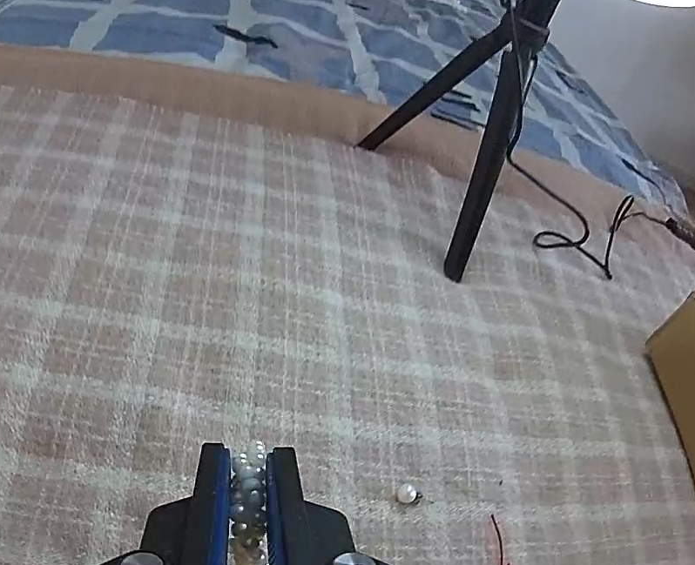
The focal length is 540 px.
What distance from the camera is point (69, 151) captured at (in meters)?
0.30

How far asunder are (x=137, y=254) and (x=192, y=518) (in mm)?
215

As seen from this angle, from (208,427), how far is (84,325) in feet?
0.26

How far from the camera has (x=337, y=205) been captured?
0.36 metres

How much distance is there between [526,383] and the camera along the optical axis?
0.31 meters

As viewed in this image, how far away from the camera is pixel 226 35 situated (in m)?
0.54

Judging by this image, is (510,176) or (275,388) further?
(510,176)

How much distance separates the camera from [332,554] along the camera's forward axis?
0.260ft

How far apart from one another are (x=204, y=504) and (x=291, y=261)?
226 millimetres

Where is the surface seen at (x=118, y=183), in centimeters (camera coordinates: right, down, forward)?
(-13.6, -6.3, 30.2)

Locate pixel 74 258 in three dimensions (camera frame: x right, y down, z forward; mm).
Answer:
(-141, -14, 253)

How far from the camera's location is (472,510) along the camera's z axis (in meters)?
0.24

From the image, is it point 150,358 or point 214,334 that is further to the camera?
point 214,334

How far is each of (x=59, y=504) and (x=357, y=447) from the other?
0.13 metres

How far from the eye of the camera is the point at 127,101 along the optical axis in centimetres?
36.3

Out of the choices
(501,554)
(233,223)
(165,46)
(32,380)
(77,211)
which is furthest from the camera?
(165,46)

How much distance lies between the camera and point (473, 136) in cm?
51.2
